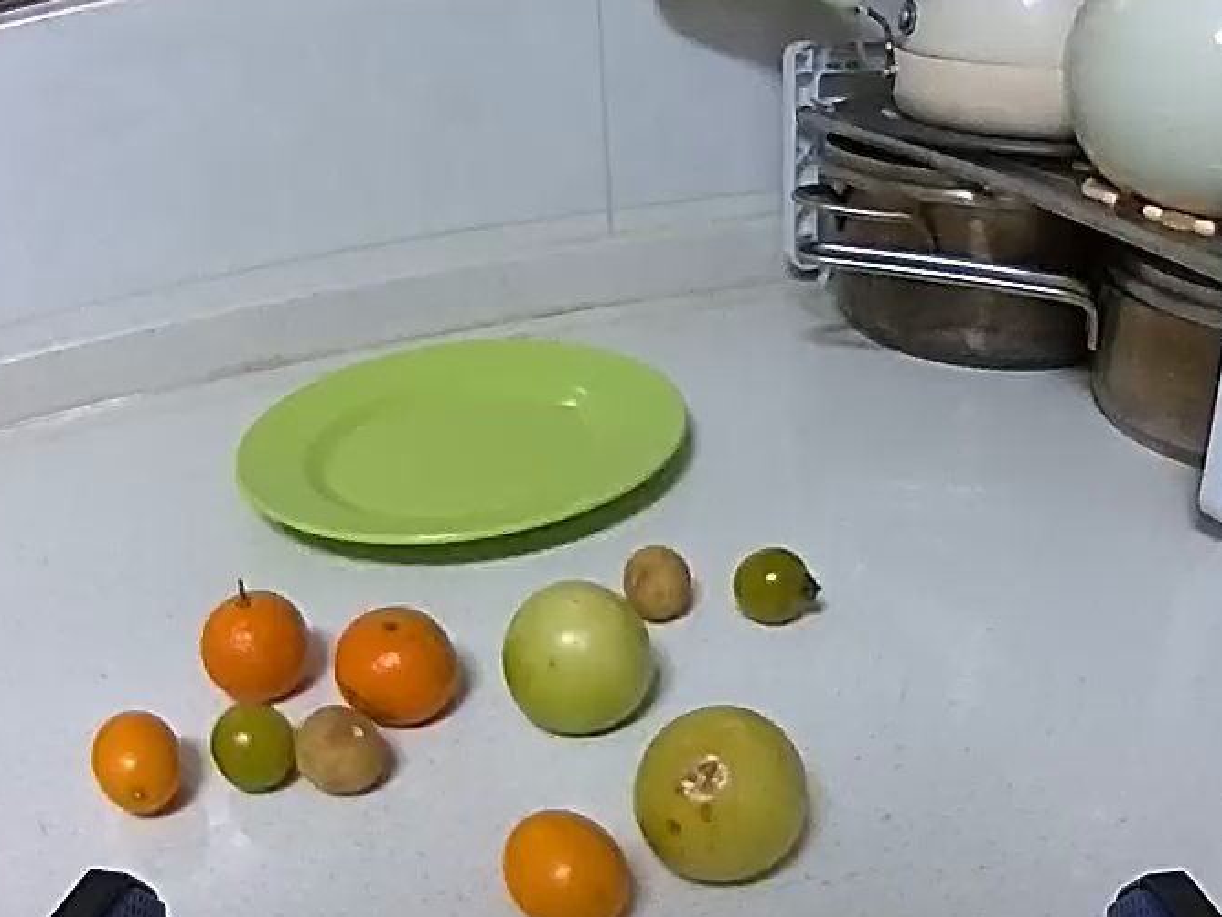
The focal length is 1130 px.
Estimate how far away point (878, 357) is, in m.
0.64
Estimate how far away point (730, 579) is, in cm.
44.9
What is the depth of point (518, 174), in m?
0.69
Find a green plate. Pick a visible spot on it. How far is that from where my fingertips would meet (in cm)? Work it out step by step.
Where the fingertips would meet: at (645, 852), depth: about 12.9 cm
Green plate: at (452, 443), depth: about 55.6 cm
Ahead = object depth - fingertip depth = 55.6 - 12.9 = 42.7 cm
Right of the fingertips: about -9.3 cm
Down from the fingertips: about -8.5 cm
Total distance = sqrt(ahead^2 + right^2 + down^2) = sqrt(42.7^2 + (-9.3)^2 + (-8.5)^2) = 44.5 cm
